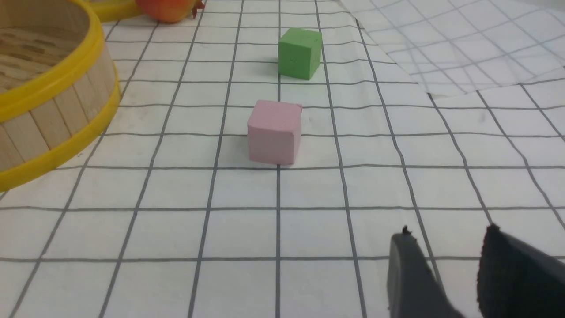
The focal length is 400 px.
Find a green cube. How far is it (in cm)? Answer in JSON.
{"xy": [298, 53], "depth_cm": 37.3}
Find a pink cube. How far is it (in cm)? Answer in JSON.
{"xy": [274, 131], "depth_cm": 28.2}
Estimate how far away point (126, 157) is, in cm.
30.7
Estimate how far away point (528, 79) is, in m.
0.385
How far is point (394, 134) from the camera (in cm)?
32.6
